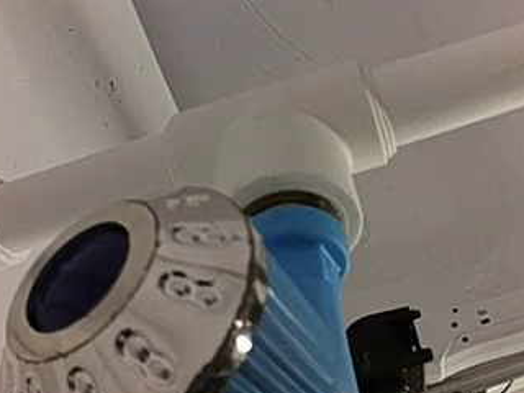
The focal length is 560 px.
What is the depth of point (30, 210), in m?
0.163
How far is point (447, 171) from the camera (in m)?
0.643
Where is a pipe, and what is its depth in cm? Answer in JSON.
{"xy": [446, 89], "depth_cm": 15.7}
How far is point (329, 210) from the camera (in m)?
0.134
